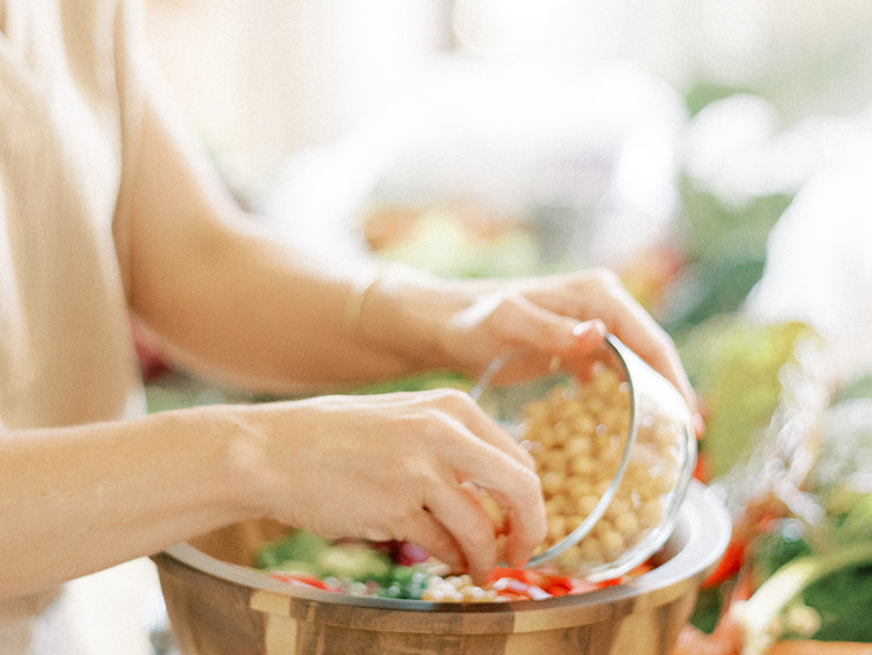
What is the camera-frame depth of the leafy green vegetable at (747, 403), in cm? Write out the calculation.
Edges: (791, 321), (710, 478)
Actual span parallel to the image plane ≈ 18.2 cm
Span in pixels = √((791 - 710)² + (478 - 321)²) = 177 px
Focal length ≈ 1290 px
Depth = focal length × actual span / span in pixels = 1290 × 18.2 / 177 = 132.6 cm
